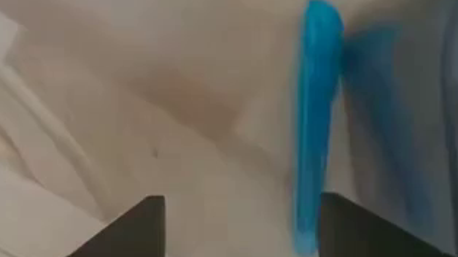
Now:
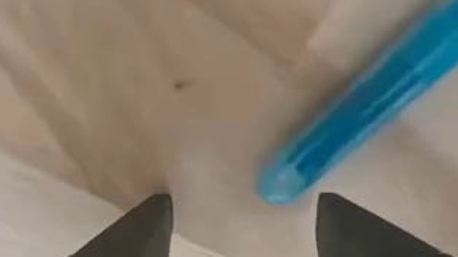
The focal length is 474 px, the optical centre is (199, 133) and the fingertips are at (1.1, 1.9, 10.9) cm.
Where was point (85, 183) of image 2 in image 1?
[99, 214]
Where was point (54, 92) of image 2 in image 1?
[86, 161]
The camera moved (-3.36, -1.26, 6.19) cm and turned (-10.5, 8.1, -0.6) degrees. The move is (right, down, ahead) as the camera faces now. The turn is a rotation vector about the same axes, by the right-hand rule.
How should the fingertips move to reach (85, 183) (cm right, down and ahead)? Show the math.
In image 1: (99, 214)
Lens distortion: small
With the camera's turn undone = (99, 214) rotated by (10.5, -8.1, 0.6) degrees = (28, 126)
Disparity in x = 28 - 85 = -57 px
Pixels from centre = 28 - 199 = -171 px
Depth = (focal length × move right - pixels from centre × move ahead) / disparity = (474 × (-3.36) - (-171) × 6.19) / (-57) = (-1592.64 - (-1058.49)) / (-57) = -534.15 / (-57) = 9.4 cm
Right of the camera = (x - centre x) × depth / focal length = (85 - 199) × 9.4 / 474 = -2.3 cm
Down from the camera = (y - centre y) × depth / focal length = (183 - 133) × 9.4 / 474 = 1.0 cm
From the fingertips = (right, down, depth) - fingertips = (-2.3, 1.0, 9.4) - (1.1, 1.9, 10.9) = (-3.4, -0.9, -1.5) cm
Is that point where the fingertips would close? maybe
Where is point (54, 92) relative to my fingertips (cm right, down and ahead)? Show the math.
In image 1: (86, 161)
Lens distortion: small
With the camera's turn undone = (86, 161) rotated by (10.5, -8.1, 0.6) degrees = (11, 71)
Disparity in x = 11 - 54 = -43 px
Pixels from centre = 11 - 199 = -188 px
Depth = (focal length × move right - pixels from centre × move ahead) / disparity = (474 × (-3.36) - (-188) × 6.19) / (-43) = (-1592.64 - (-1163.72)) / (-43) = -428.92 / (-43) = 10.0 cm
Right of the camera = (x - centre x) × depth / focal length = (54 - 199) × 10.0 / 474 = -3.1 cm
Down from the camera = (y - centre y) × depth / focal length = (92 - 133) × 10.0 / 474 = -0.9 cm
From the fingertips = (right, down, depth) - fingertips = (-3.1, -0.9, 10.0) - (1.1, 1.9, 10.9) = (-4.2, -2.8, -0.9) cm
Is that point where the fingertips would close? no
